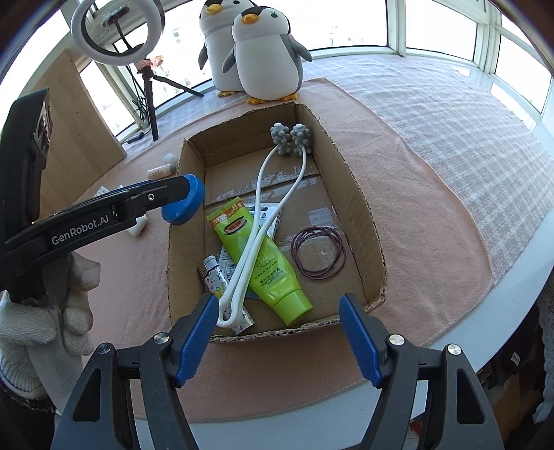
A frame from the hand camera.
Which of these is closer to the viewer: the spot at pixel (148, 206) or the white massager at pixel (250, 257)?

The spot at pixel (148, 206), by the look of it.

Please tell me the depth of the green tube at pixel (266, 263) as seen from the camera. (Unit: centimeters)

It's 19.7cm away.

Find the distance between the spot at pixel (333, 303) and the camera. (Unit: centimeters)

Approximately 18.6cm.

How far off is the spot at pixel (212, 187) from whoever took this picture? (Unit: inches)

Around 11.0in.

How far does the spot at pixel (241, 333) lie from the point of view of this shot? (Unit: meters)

0.186m.

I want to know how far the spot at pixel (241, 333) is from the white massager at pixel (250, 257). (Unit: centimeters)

7.3cm

